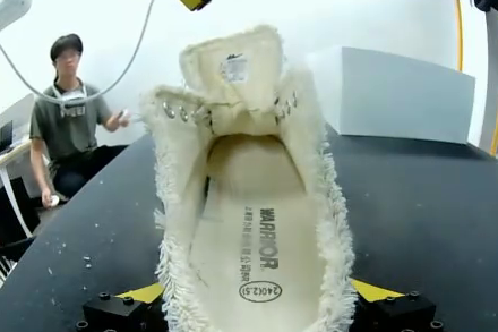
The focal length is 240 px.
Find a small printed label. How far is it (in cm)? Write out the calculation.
Location: (256, 291)
Edges: (239, 291), (281, 291)
Apparent size = 281 - 239 = 42 px
Actual size: about 1.8 cm
Depth = focal length * actual size / apparent size = 240 * 1.8 / 42 = 10.3 cm
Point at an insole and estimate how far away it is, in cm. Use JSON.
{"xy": [256, 263], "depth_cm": 11.3}
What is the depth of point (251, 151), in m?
0.183
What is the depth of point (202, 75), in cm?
16.3
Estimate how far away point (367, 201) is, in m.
0.189
